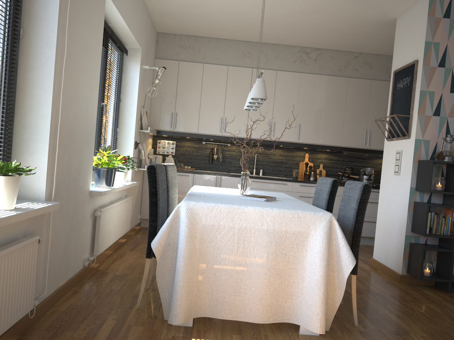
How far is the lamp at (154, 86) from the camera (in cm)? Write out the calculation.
Opposite edges: (153, 66), (153, 97)
Actual size ≈ 37.8 cm
Apparent size = 97 - 66 = 31 px
Focal length ≈ 390 px
Distance from the camera = focal length · actual size / apparent size = 390 · 37.8 / 31 = 475.5 cm
